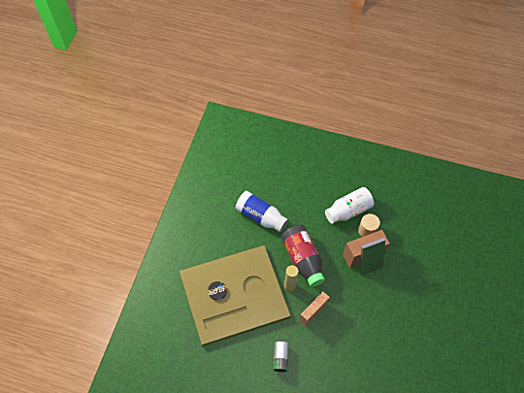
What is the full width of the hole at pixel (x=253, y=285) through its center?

41mm.

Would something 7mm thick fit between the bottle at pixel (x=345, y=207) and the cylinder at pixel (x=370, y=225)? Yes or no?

Yes.

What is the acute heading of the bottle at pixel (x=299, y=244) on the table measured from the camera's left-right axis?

68 degrees.

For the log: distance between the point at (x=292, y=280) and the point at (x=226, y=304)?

133mm.

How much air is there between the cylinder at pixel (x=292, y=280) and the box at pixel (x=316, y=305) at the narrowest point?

49mm.

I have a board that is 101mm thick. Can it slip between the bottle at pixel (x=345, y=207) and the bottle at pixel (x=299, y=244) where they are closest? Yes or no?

No.

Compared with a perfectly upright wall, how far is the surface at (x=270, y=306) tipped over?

90 degrees.

